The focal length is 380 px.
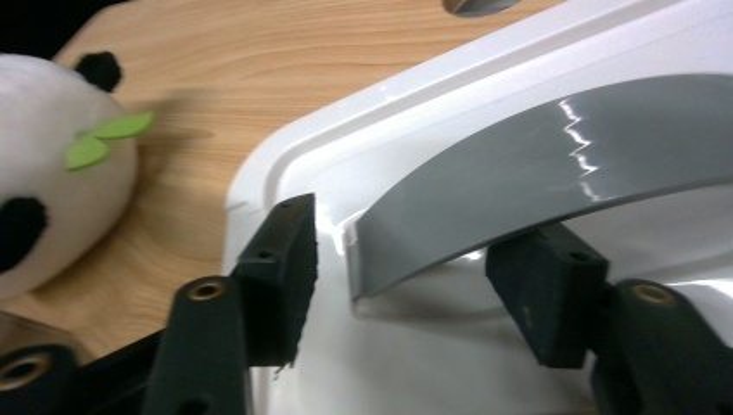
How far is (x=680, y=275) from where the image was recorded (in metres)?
0.10

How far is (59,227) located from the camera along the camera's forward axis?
180 mm

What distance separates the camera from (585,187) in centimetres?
7.1

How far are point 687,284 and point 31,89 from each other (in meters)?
0.27

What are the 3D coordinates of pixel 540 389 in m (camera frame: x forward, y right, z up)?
(0.092, 0.043, -0.045)

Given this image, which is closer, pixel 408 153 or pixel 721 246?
pixel 721 246

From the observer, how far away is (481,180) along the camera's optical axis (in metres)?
0.08

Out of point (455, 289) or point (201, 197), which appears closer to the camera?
point (455, 289)

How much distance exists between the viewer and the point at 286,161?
0.561ft

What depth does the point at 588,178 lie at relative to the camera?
71 mm

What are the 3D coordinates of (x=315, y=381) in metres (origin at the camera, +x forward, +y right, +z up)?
(0.123, -0.017, -0.057)

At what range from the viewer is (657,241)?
0.10 metres

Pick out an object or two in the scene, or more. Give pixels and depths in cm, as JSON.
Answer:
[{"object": "white lid", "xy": [503, 90], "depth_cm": 15.0}]

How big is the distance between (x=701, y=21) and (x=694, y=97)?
0.276ft

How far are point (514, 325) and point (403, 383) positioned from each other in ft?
0.12

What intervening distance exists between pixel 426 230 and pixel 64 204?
0.18 meters

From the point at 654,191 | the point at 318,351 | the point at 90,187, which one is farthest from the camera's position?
the point at 90,187

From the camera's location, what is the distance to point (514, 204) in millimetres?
76
